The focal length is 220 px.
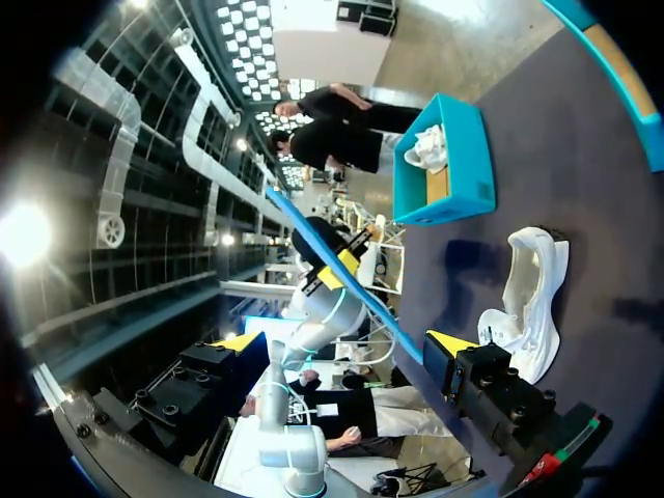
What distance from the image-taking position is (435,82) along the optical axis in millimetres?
1856

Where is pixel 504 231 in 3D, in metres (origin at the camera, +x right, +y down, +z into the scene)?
(0.356, -0.052, 0.397)

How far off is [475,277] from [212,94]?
633.8 cm

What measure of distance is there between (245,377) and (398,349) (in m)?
1.00

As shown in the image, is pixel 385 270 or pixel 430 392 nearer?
pixel 430 392

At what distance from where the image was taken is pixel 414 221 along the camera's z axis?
701mm

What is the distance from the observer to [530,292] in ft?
0.95

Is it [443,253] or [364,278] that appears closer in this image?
[443,253]

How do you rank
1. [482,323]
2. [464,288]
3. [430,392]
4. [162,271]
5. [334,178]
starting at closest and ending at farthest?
[482,323] → [464,288] → [430,392] → [162,271] → [334,178]

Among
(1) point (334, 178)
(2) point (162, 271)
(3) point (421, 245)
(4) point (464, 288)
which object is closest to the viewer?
(4) point (464, 288)

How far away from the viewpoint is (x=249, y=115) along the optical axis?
570.1 centimetres

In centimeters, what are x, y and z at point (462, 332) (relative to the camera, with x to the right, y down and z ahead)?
(32.5, 21.8, 52.7)

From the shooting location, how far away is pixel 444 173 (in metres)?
0.64

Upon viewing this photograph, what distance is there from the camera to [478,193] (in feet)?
1.35

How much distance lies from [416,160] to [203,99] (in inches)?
224.68

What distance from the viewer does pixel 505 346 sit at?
0.837 ft

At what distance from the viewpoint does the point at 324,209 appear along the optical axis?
702.7 cm

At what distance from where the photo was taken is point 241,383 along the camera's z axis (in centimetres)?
7.6

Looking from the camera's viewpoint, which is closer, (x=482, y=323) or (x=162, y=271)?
(x=482, y=323)

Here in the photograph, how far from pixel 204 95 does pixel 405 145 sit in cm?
564.6

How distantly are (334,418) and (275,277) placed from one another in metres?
6.60

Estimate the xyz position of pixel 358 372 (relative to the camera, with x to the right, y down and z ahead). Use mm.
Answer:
(227, 2277, 3789)

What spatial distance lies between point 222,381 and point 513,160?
0.57 meters
